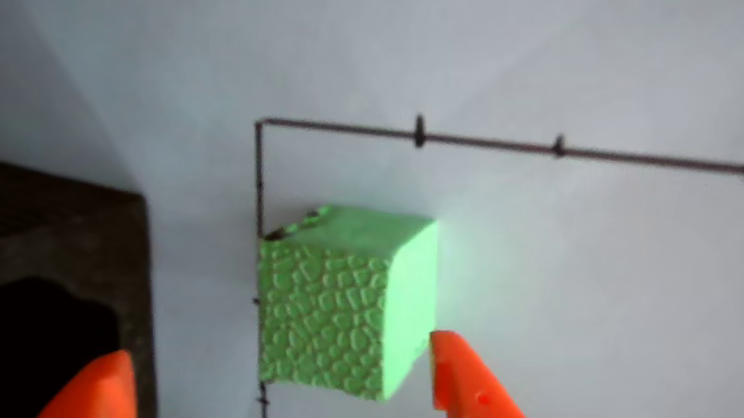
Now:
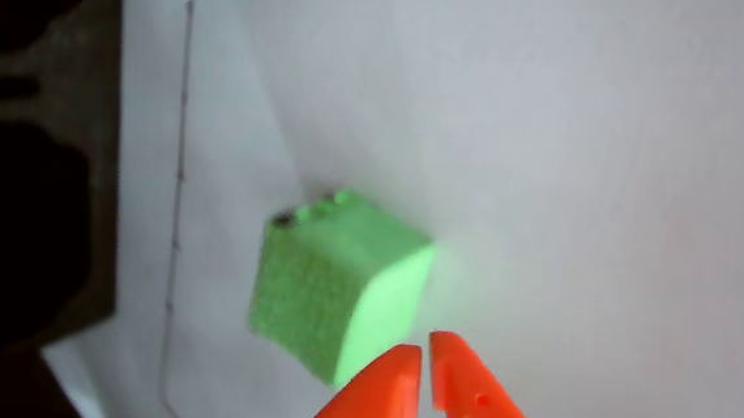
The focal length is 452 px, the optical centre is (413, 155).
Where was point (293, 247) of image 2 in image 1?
moved
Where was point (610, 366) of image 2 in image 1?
out of view
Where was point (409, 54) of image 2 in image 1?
out of view
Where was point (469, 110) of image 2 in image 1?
out of view
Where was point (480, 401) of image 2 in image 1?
on the gripper
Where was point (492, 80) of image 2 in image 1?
out of view
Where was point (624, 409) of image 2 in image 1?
out of view
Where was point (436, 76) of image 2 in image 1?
out of view
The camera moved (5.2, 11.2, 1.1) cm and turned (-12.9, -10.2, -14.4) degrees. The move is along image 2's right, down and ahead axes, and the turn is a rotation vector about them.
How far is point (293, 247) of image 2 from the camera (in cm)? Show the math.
Same point in image 1: it moved, so can't triangulate
Depth ~ 10.9 cm
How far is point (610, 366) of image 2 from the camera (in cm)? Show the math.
Same point in image 1: out of view, so can't triangulate
Depth ~ 9.9 cm
